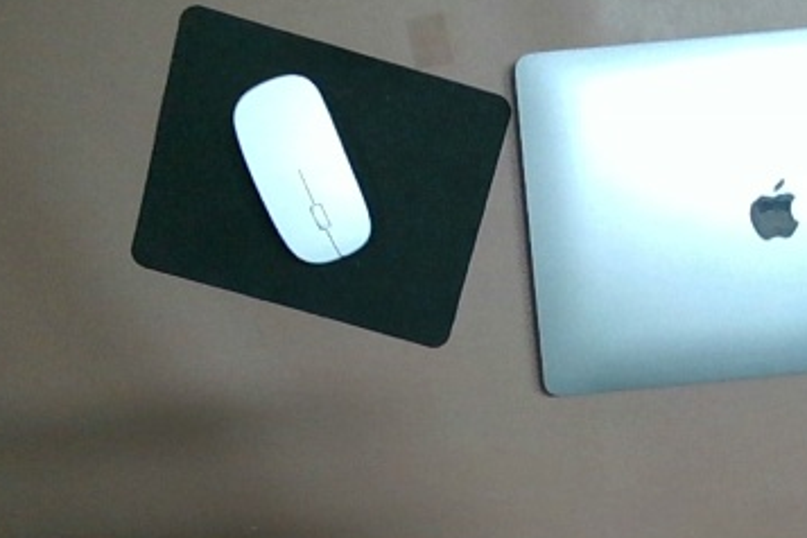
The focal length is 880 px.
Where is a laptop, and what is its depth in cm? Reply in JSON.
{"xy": [771, 202], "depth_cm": 54.3}
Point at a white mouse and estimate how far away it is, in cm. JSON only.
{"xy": [294, 154], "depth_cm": 51.8}
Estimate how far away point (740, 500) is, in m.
0.587
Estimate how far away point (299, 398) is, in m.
0.568
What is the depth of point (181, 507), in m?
0.581
